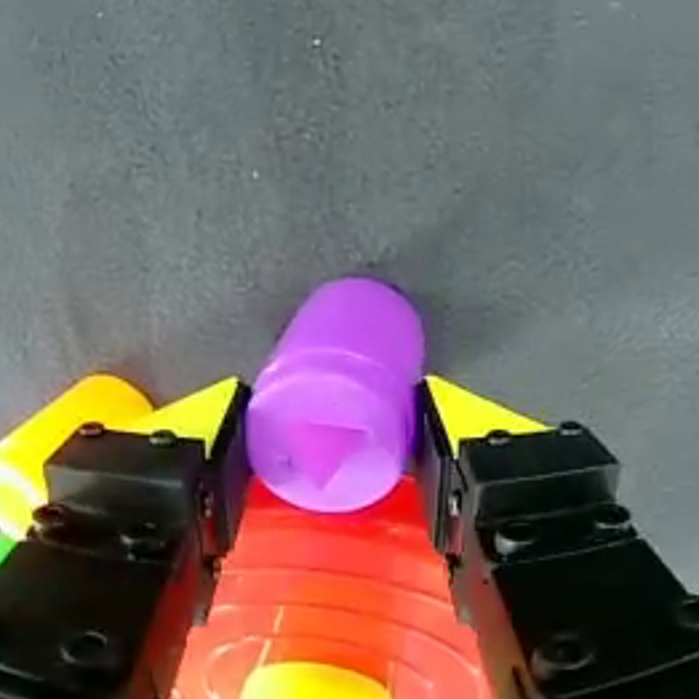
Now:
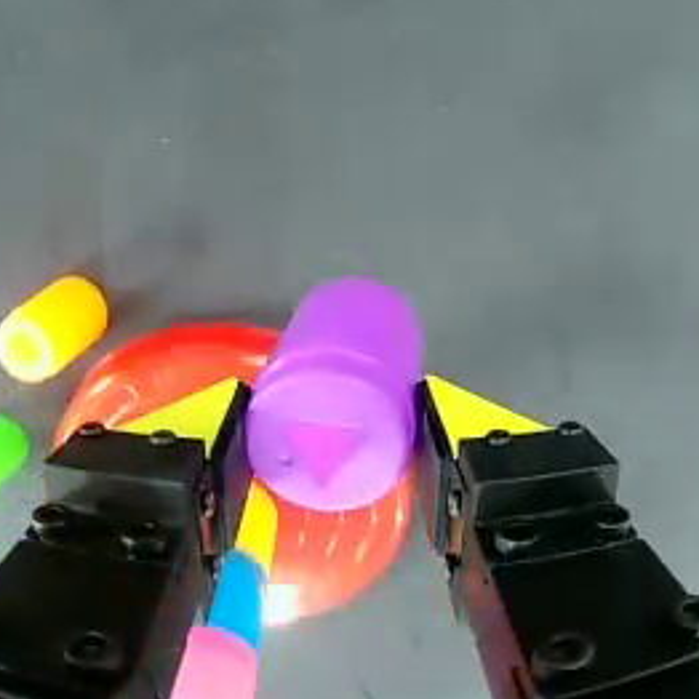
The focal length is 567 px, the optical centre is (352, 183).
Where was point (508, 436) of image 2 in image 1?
on the gripper
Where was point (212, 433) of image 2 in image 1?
on the gripper
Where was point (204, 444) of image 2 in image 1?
on the gripper
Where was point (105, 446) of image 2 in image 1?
on the gripper
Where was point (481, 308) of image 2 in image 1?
out of view
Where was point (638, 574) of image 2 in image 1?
on the gripper
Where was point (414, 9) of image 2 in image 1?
out of view
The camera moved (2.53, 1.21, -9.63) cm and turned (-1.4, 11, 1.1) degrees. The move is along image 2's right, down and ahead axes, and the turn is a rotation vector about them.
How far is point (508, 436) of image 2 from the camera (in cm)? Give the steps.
In image 1: it moves with the camera, so can't triangulate
Estimated depth ≈ 8.0 cm
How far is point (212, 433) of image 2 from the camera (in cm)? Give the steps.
In image 1: it moves with the camera, so can't triangulate
Estimated depth ≈ 8.1 cm
